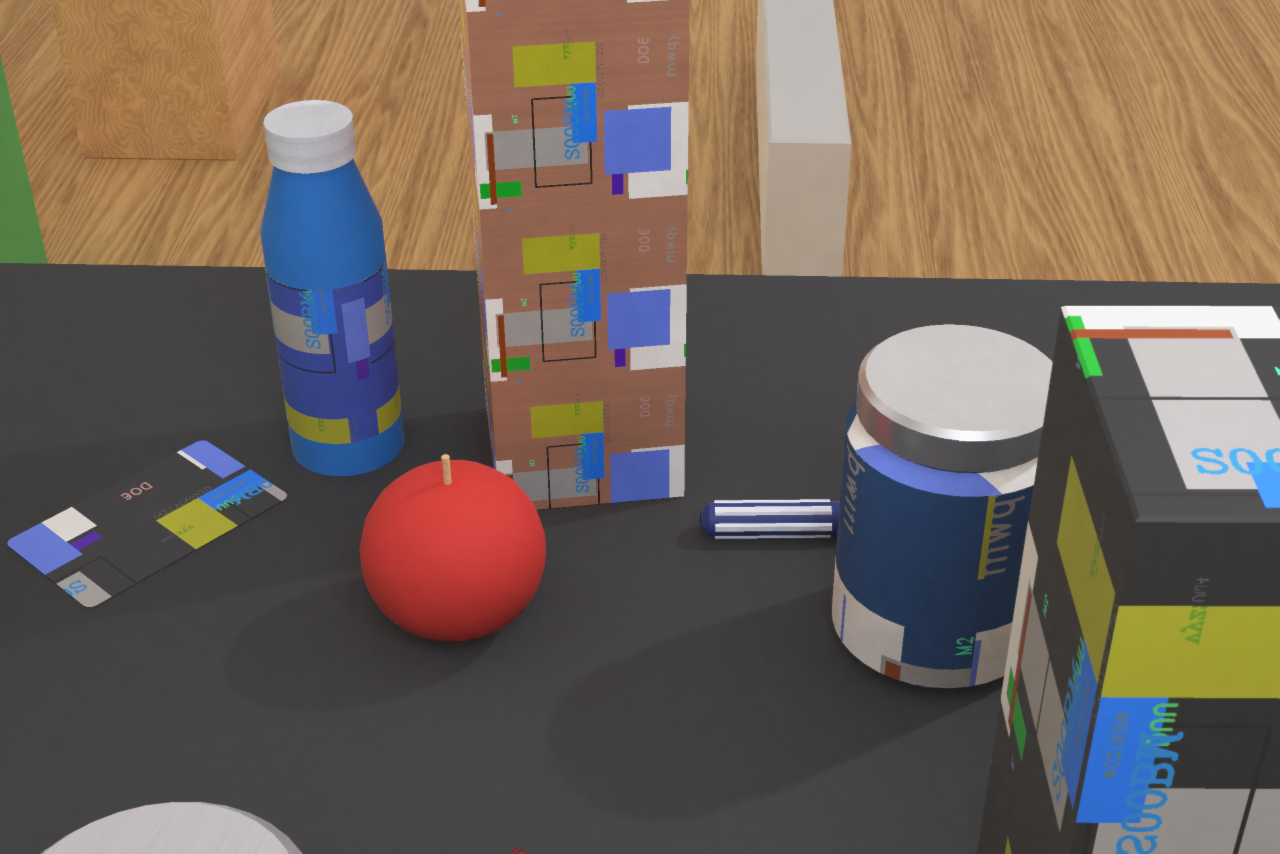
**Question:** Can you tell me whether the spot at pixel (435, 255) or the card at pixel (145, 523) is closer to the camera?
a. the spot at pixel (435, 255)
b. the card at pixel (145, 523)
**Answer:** b

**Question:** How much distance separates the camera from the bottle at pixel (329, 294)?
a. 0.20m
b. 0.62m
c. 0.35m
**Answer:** b

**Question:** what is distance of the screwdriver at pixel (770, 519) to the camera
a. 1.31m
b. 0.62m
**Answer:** b

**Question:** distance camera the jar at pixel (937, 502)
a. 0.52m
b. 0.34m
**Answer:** a

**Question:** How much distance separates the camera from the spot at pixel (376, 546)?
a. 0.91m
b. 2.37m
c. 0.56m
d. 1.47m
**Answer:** c

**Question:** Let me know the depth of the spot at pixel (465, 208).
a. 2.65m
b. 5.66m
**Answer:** a

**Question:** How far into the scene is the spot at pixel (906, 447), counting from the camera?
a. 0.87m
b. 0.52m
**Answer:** b

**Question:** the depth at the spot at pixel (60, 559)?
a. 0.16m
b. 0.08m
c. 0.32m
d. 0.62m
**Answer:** d

